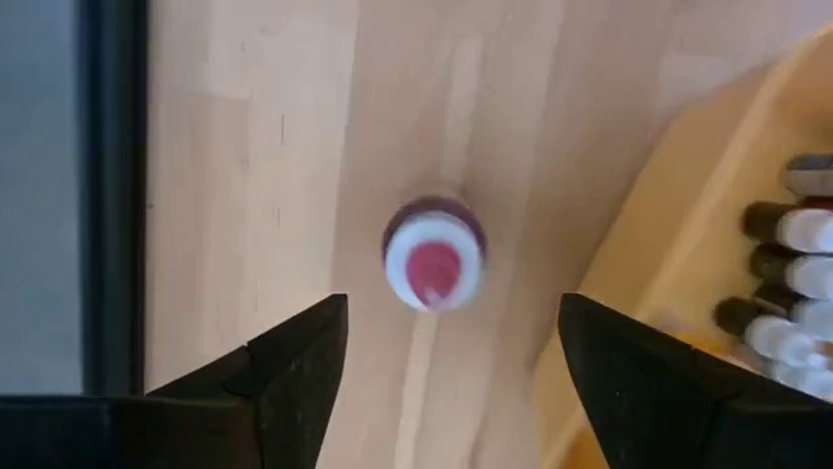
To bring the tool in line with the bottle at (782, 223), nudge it right.
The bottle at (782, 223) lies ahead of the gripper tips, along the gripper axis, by eight centimetres.
